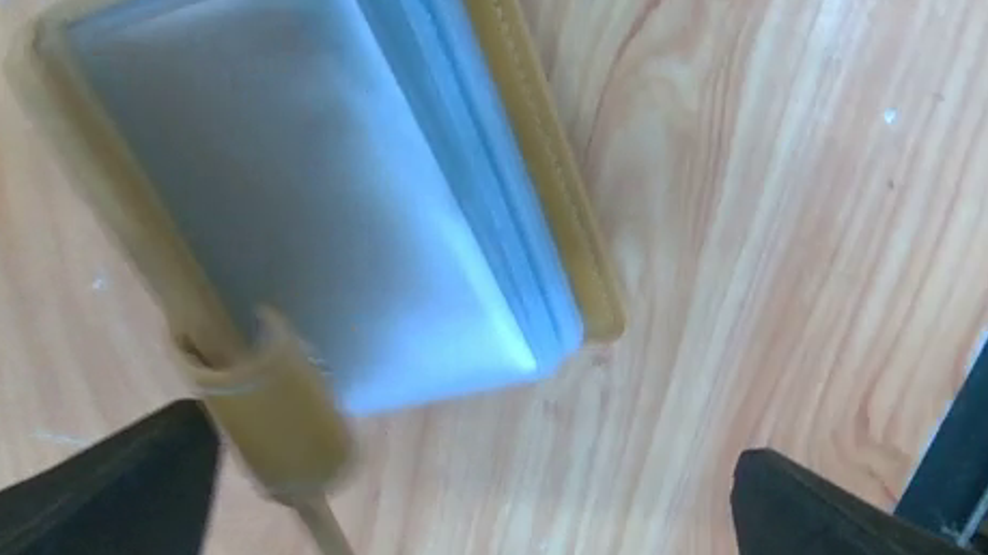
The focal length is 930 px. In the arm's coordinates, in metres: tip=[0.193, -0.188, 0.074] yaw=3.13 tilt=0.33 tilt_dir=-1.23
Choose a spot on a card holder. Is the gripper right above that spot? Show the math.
Card holder: pixel (328, 171)
Where the gripper would land: (482, 378)
Offset right in the image: about -0.023 m
Offset up in the image: about 0.041 m
Image right, in the arm's axes = (cos(yaw), sin(yaw)) = (cos(3.13), sin(3.13)) = (-1.000, 0.012)
Image up, in the arm's axes = (-sin(yaw), cos(yaw)) = (-0.012, -1.000)
Move = offset right * image right + offset up * image up = -0.023 * (-1.000, 0.012) + 0.041 * (-0.012, -1.000) = (0.023, -0.041) m
Goal = tip + move = (0.193, -0.188) + (0.023, -0.041) = (0.216, -0.229) m
Distance to move = sqrt(0.023^2 + (-0.041)^2) = 0.047 m
Lined up (within 0.02 m)? 0.047 >= 0.02, so no
